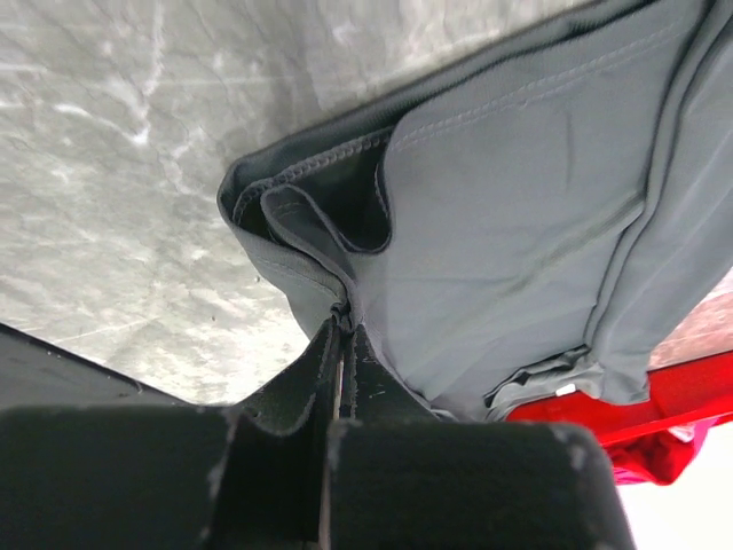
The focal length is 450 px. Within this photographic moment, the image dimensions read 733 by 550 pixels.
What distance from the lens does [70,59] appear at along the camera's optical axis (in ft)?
0.372

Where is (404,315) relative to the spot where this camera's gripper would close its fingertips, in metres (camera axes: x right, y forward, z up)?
(0.031, 0.133, -0.006)

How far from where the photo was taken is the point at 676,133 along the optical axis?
0.589 ft

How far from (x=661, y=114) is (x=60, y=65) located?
205mm

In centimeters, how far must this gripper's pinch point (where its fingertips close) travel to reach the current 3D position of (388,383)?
5.8

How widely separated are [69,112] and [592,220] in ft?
0.749

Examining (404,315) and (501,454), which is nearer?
(501,454)

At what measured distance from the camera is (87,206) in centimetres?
15.7

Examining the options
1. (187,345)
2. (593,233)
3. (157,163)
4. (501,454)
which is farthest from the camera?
(187,345)

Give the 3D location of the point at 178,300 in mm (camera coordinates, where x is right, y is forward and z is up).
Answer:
(-92, 222, -11)

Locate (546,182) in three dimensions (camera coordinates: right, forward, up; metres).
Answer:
(0.081, 0.198, 0.042)

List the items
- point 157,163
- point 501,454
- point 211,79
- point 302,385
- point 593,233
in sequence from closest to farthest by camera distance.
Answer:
point 501,454 → point 302,385 → point 211,79 → point 157,163 → point 593,233

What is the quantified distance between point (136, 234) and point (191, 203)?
1.11 inches

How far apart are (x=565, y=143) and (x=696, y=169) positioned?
6.6 centimetres

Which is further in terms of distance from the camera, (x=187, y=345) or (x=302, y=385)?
(x=187, y=345)

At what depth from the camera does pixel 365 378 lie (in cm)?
9.5

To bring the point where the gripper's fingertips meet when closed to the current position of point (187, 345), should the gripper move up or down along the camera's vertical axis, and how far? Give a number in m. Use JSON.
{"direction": "down", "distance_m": 0.022}

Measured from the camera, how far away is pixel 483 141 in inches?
6.64

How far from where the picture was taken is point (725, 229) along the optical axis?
0.887ft

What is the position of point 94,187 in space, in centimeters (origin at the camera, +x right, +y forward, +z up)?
(-9.1, 15.0, 3.1)

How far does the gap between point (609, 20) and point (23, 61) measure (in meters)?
0.162

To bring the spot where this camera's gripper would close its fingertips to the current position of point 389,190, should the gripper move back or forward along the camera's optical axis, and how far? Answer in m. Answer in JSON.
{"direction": "forward", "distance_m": 0.029}

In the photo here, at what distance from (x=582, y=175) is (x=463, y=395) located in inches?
13.38

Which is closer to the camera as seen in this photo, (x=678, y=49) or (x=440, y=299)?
(x=678, y=49)

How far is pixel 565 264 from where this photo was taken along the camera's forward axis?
0.260 m

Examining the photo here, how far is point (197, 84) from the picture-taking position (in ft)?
0.415

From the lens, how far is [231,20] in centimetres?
11.3
